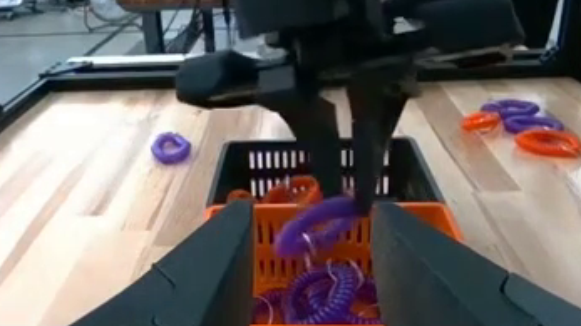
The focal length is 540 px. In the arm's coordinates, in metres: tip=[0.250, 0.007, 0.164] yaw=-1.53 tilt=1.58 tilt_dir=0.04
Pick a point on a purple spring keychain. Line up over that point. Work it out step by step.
Purple spring keychain: pixel (320, 226)
Going straight down, the gripper lands: below the picture
Offset right in the picture ≈ 0.011 m
Offset up in the picture ≈ 0.182 m
Picture right, in the arm's axes = (cos(yaw), sin(yaw)) = (cos(-1.53), sin(-1.53)) = (0.041, -0.999)
Picture up, in the arm's axes = (-sin(yaw), cos(yaw)) = (0.999, 0.041)
Move = offset right · picture right + offset up · picture up = 0.011 · (0.041, -0.999) + 0.182 · (0.999, 0.041) = (0.182, -0.004) m
Target = tip + move = (0.250, 0.007) + (0.182, -0.004) = (0.432, 0.003) m
Length of the move = √(0.182² + (-0.004)²) = 0.182 m
Lined up before the move (within 0.02 m)? 0.182 ≥ 0.02, so no
